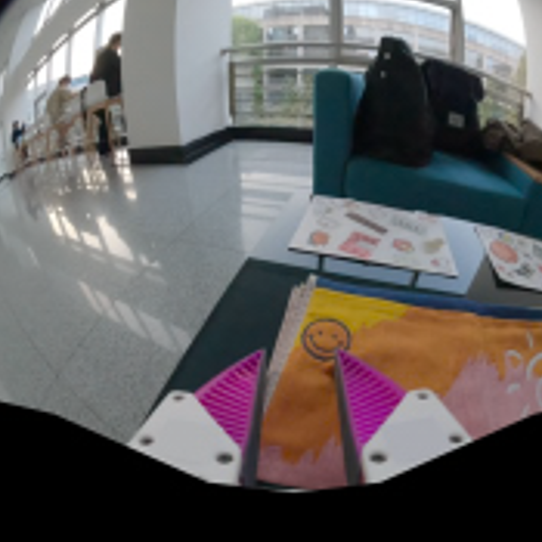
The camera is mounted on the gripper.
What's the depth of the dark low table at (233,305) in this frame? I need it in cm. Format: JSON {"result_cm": 27}
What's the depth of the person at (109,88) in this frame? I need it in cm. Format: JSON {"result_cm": 193}
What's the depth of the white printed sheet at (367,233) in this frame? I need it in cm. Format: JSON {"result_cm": 34}
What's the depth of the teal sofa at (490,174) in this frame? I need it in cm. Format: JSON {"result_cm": 65}
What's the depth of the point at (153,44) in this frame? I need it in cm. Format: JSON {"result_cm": 155}
